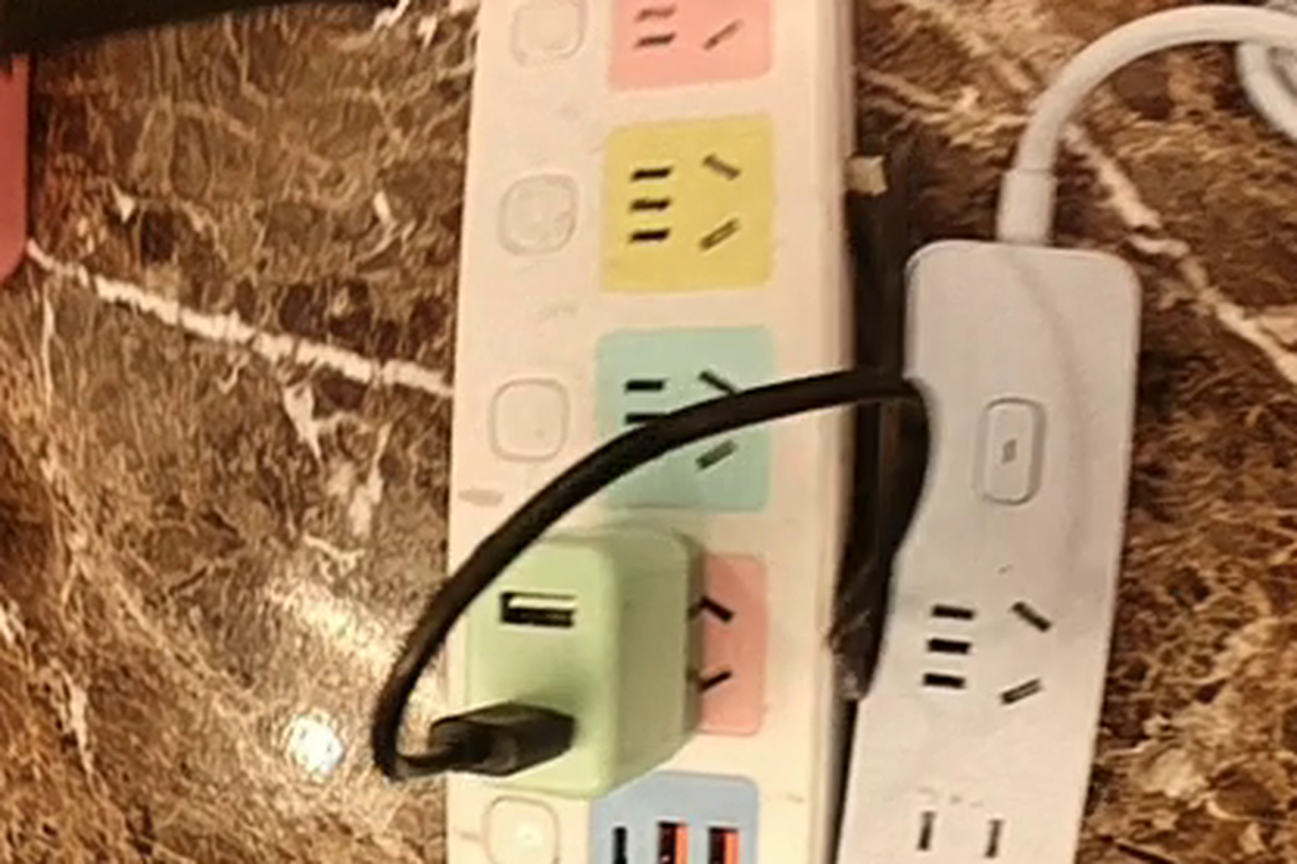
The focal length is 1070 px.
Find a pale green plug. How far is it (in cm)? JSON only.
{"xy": [578, 634], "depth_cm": 15.4}
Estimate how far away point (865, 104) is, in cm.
22.6
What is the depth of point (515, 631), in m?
0.157
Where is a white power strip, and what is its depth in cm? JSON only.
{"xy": [974, 740], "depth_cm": 18.2}
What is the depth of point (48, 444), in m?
0.286
